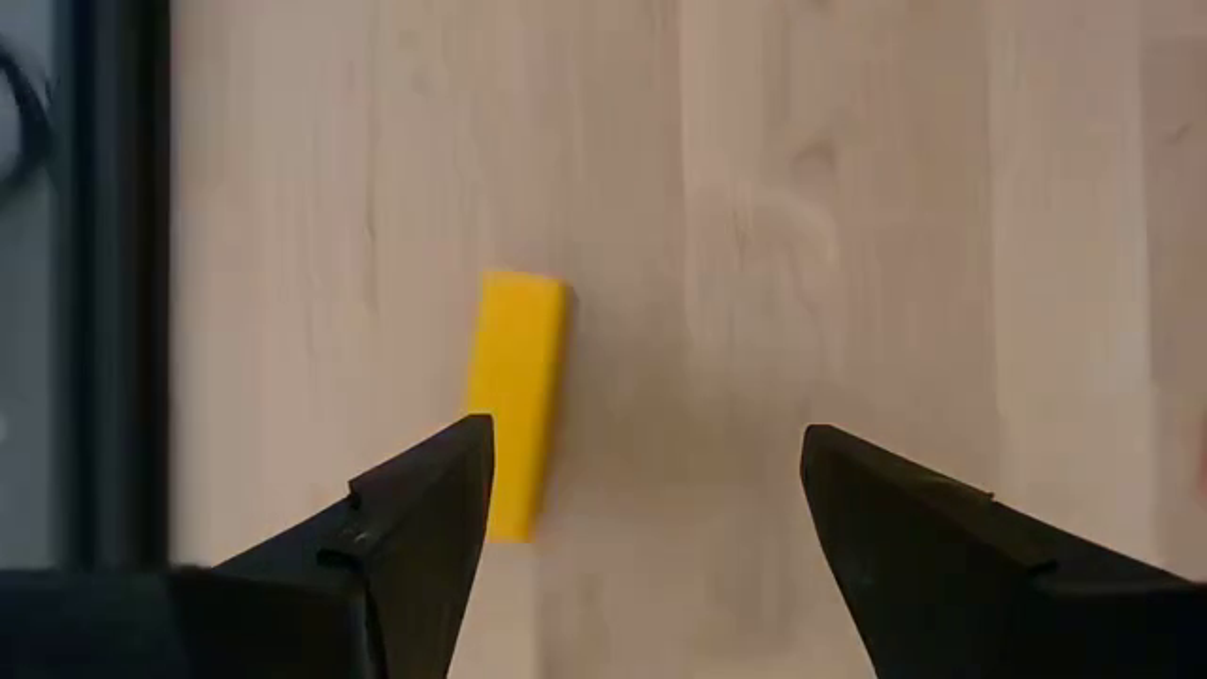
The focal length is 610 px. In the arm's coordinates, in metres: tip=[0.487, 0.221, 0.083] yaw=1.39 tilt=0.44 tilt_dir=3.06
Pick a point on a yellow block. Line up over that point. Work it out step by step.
Yellow block: pixel (519, 400)
Spot straight below the gripper: (655, 431)
Error right in the image ≈ -0.039 m
Error up in the image ≈ 0.009 m
Image right, in the arm's axes = (cos(yaw), sin(yaw)) = (cos(1.39), sin(1.39)) = (0.180, 0.984)
Image up, in the arm's axes = (-sin(yaw), cos(yaw)) = (-0.984, 0.180)
Move = error right * image right + error up * image up = -0.039 * (0.180, 0.984) + 0.009 * (-0.984, 0.180) = (-0.016, -0.037) m
Target = tip + move = (0.487, 0.221) + (-0.016, -0.037) = (0.471, 0.184) m
Distance to move = sqrt((-0.016)^2 + (-0.037)^2) = 0.040 m
Lined up to begin with (within 0.02 m)? 0.040 >= 0.02, so no
